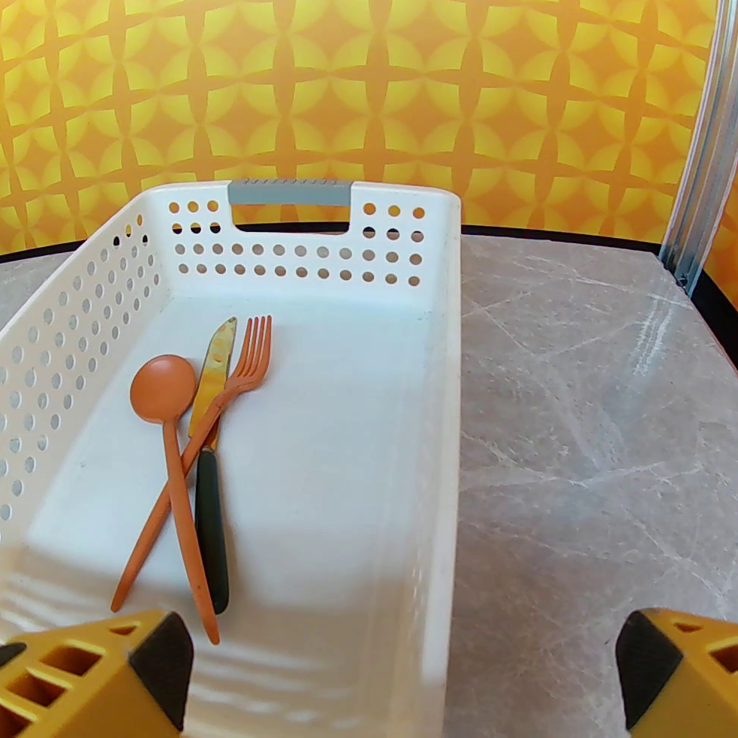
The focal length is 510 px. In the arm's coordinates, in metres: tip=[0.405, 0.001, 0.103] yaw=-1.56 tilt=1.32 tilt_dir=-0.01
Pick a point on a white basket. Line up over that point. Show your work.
White basket: at (36, 480)
Spot straight below the gripper: (385, 714)
Offset right in the picture ≈ -0.172 m
Offset up in the picture ≈ 0.080 m
Picture right, in the arm's axes = (cos(yaw), sin(yaw)) = (cos(-1.56), sin(-1.56)) = (0.011, -1.000)
Picture up, in the arm's axes = (-sin(yaw), cos(yaw)) = (1.000, 0.011)
Move = offset right × picture right + offset up × picture up = -0.172 × (0.011, -1.000) + 0.080 × (1.000, 0.011) = (0.078, 0.173) m
New position = tip + move = (0.405, 0.001) + (0.078, 0.173) = (0.483, 0.174) m
Length of the move = √(0.078² + 0.173²) = 0.190 m
Lined up already (within 0.02 m)? 0.190 ≥ 0.02, so no
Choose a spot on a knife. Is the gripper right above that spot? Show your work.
Knife: at (209, 525)
Spot straight below the gripper: (385, 714)
Offset right in the picture ≈ -0.075 m
Offset up in the picture ≈ 0.075 m
Picture right, in the arm's axes = (cos(yaw), sin(yaw)) = (cos(-1.56), sin(-1.56)) = (0.011, -1.000)
Picture up, in the arm's axes = (-sin(yaw), cos(yaw)) = (1.000, 0.011)
Move = offset right × picture right + offset up × picture up = -0.075 × (0.011, -1.000) + 0.075 × (1.000, 0.011) = (0.074, 0.076) m
New position = tip + move = (0.405, 0.001) + (0.074, 0.076) = (0.479, 0.077) m
Length of the move = √(0.074² + 0.076²) = 0.106 m
Lined up (within 0.02 m)? 0.106 ≥ 0.02, so no
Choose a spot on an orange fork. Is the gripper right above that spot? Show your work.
Orange fork: at (256, 349)
Spot straight below the gripper: (385, 714)
Offset right in the picture ≈ -0.076 m
Offset up in the picture ≈ 0.192 m
Picture right, in the arm's axes = (cos(yaw), sin(yaw)) = (cos(-1.56), sin(-1.56)) = (0.011, -1.000)
Picture up, in the arm's axes = (-sin(yaw), cos(yaw)) = (1.000, 0.011)
Move = offset right × picture right + offset up × picture up = -0.076 × (0.011, -1.000) + 0.192 × (1.000, 0.011) = (0.191, 0.078) m
New position = tip + move = (0.405, 0.001) + (0.191, 0.078) = (0.596, 0.079) m
Length of the move = √(0.191² + 0.078²) = 0.206 m
Lined up (within 0.02 m)? 0.206 ≥ 0.02, so no
